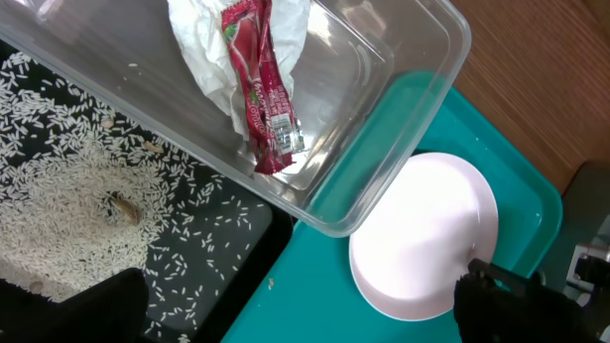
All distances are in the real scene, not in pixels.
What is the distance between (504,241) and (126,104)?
0.436m

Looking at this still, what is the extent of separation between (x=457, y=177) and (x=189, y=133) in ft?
0.955

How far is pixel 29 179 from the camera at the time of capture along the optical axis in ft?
0.825

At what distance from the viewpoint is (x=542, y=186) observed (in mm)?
401

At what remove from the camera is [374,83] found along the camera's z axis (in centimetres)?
32.0

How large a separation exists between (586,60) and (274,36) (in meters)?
0.415

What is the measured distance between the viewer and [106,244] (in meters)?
0.273

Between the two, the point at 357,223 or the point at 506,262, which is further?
the point at 506,262

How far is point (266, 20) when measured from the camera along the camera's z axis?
24.0cm

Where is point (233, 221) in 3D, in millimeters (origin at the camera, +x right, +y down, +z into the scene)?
(-67, 47, 303)

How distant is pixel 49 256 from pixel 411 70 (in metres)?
0.360

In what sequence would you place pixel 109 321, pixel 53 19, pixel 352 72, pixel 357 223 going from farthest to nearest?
pixel 352 72
pixel 53 19
pixel 357 223
pixel 109 321

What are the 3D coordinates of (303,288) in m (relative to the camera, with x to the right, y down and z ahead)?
(-0.002, 0.121, 0.332)

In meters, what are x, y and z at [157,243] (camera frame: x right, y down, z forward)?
(-0.132, 0.064, 0.286)

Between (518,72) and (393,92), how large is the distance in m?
0.188

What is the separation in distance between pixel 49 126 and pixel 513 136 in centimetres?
47.9

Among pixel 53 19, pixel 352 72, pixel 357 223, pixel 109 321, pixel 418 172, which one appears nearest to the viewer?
pixel 109 321

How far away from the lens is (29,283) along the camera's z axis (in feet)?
0.852

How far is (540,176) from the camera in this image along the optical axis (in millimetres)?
395

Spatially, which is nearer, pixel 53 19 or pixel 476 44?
pixel 53 19

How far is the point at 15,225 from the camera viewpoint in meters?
0.252

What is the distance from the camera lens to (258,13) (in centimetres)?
24.2

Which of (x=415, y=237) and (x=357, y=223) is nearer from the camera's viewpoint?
(x=357, y=223)
